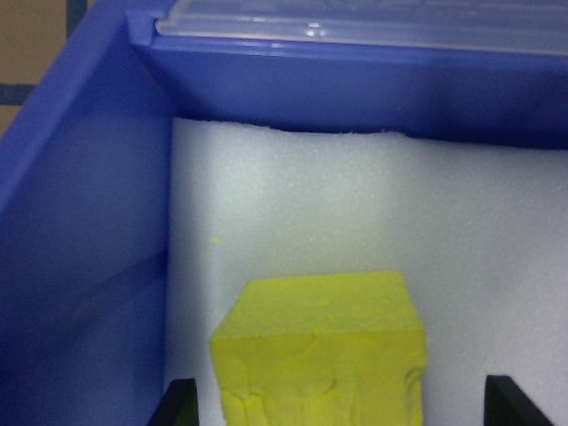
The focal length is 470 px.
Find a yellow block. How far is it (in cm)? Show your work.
Position in the image: (318, 372)
Opposite edges: (213, 367), (426, 367)
Span in pixels = 426 - 213 = 213 px
Real span ~ 5.9 cm
Depth = focal length * real span / span in pixels = 470 * 5.9 / 213 = 13.0 cm
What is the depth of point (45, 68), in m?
0.214
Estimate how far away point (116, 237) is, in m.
0.153
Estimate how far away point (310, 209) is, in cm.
18.1
